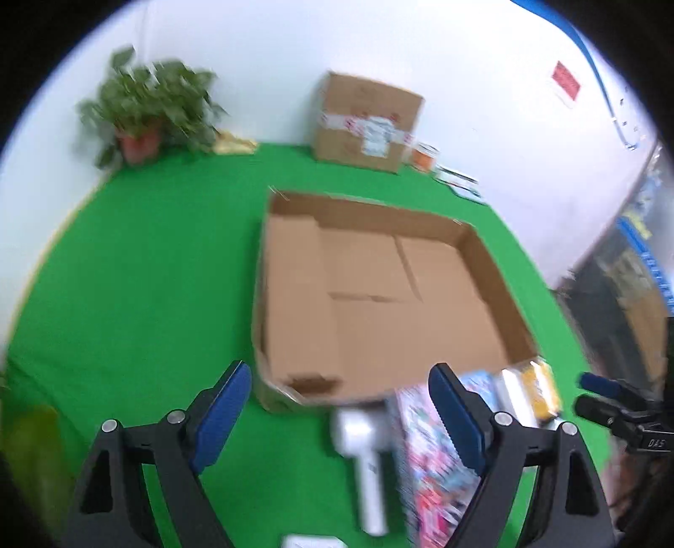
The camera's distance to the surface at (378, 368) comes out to 31.8 cm.
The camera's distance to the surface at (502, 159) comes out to 81.7 cm.
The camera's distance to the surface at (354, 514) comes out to 19.7 cm.
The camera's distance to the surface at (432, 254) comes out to 49.4 cm.
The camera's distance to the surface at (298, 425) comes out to 25.4 cm.
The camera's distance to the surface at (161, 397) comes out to 22.8 cm.
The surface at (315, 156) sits 65.6 cm from the camera.
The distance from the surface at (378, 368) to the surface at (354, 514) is 18.5 cm.
